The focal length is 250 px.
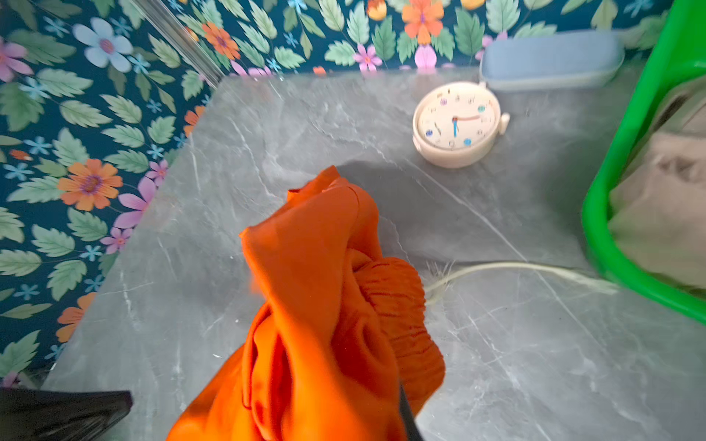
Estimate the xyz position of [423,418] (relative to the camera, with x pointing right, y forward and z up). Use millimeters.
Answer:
(60, 274, -214)

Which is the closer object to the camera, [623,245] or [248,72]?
[623,245]

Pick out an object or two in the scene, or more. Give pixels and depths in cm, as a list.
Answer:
- white drawstring (516, 265): 30.4 cm

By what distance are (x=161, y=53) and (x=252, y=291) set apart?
0.618 m

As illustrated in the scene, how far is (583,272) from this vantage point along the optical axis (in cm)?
28.2

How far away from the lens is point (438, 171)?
38.1 cm

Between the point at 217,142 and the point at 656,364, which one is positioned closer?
the point at 656,364

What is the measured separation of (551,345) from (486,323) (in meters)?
0.064

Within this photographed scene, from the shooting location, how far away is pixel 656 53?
0.251 metres

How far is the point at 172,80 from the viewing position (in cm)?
63.2

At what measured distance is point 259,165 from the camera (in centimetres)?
50.1

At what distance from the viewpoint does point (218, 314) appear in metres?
0.399

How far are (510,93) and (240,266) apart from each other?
0.520 meters

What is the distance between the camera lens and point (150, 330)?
42.7 cm

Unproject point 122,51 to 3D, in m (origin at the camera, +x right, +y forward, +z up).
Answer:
(-0.543, 0.542, 0.332)

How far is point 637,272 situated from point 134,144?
2.891ft

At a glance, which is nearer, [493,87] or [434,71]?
[493,87]

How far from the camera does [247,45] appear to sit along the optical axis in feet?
1.915
